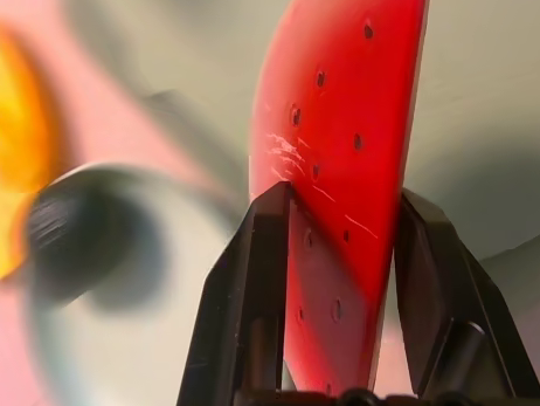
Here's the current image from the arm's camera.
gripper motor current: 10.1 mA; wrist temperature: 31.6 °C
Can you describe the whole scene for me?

A black two-fingered gripper holds a shiny red watermelon slice in front of the camera. Behind it, out of focus, are a pale round dish with something dark at its edge and a bright orange object at the left. The background is a mix of pink and greyish surfaces.

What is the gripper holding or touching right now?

It is holding a red toy watermelon slice with dark seed marks.

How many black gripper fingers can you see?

Two fingers.

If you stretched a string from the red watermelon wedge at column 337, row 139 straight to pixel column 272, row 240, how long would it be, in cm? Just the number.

2.6

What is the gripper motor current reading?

10.1 mA

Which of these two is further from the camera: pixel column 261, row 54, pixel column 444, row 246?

pixel column 261, row 54

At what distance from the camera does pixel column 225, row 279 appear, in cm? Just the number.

9.1

